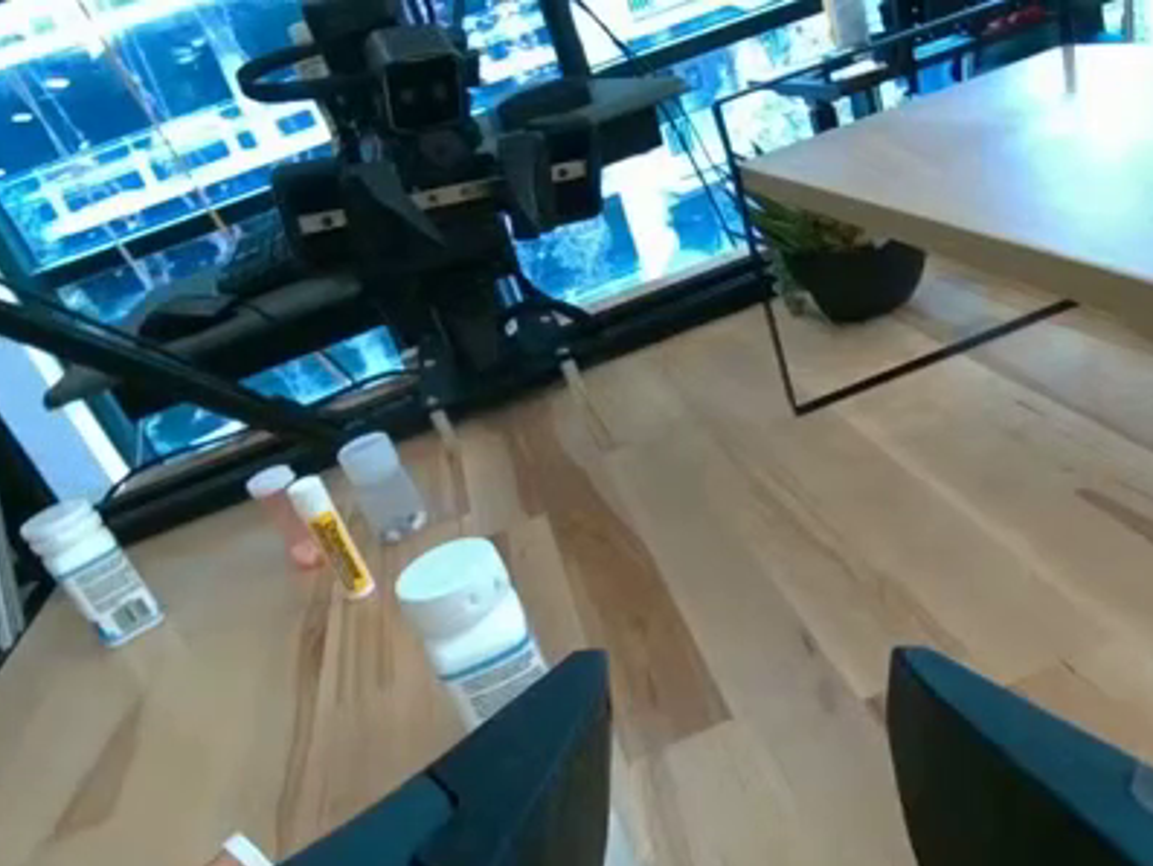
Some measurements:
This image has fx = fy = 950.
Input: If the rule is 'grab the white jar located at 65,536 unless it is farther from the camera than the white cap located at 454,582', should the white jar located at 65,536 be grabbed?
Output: no
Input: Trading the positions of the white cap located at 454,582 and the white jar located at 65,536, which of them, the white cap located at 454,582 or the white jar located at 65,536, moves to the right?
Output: the white jar
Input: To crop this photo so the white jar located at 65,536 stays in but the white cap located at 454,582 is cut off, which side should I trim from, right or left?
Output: right
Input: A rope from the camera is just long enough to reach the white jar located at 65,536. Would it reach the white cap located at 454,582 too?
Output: yes
